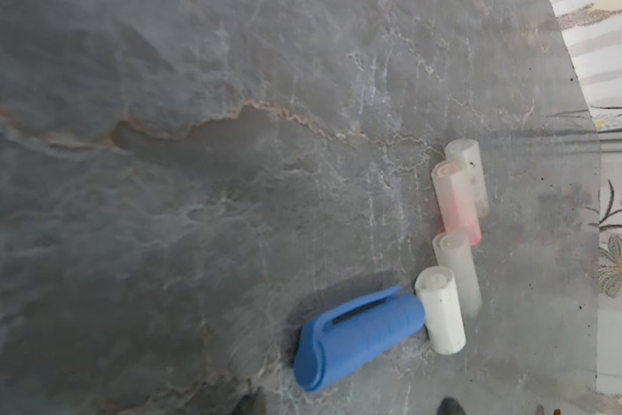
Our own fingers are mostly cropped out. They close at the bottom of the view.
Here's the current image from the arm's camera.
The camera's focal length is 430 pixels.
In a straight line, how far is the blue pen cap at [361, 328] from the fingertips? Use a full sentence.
The fingertips are 3.4 centimetres from the blue pen cap at [361, 328].

